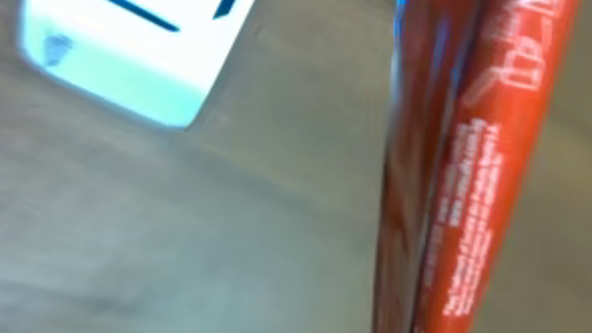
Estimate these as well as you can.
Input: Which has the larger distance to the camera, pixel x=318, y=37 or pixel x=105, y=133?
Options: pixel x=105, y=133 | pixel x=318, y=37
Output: pixel x=318, y=37
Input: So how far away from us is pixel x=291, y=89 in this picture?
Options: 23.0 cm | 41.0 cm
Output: 41.0 cm
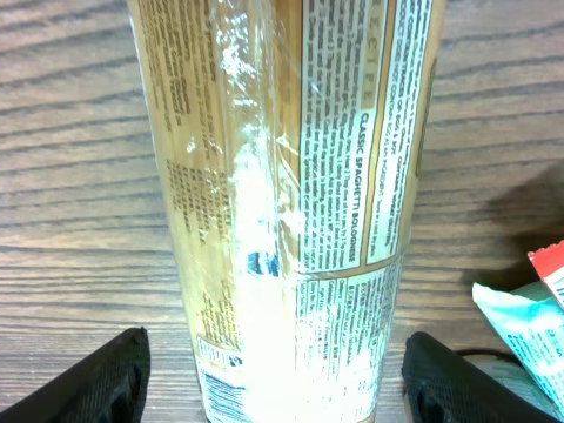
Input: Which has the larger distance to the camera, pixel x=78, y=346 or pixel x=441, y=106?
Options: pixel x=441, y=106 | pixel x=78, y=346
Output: pixel x=78, y=346
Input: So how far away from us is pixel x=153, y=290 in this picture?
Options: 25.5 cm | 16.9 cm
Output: 16.9 cm
